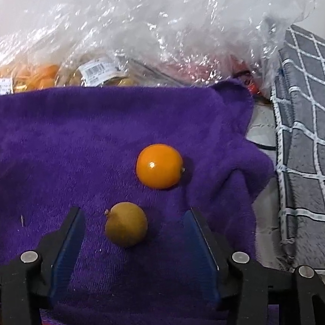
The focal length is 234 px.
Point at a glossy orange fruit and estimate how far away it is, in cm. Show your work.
Pixel: (160, 166)
Edges: (136, 163), (182, 169)
Size in the image = √((182 − 136)² + (169 − 163)²) = 46 px
True size ≈ 3.4 cm
Depth = focal length × true size ÷ size in the image = 234 × 3.4 ÷ 46 = 17.3 cm
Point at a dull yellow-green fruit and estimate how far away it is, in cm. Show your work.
Pixel: (126, 225)
Edges: (106, 222), (147, 227)
Size in the image = √((147 − 106)² + (227 − 222)²) = 41 px
True size ≈ 2.5 cm
Depth = focal length × true size ÷ size in the image = 234 × 2.5 ÷ 41 = 14.3 cm
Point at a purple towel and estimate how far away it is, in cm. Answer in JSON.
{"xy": [62, 130], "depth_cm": 24.0}
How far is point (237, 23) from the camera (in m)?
0.198
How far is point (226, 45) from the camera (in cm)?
22.2
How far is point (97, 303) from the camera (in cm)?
11.6
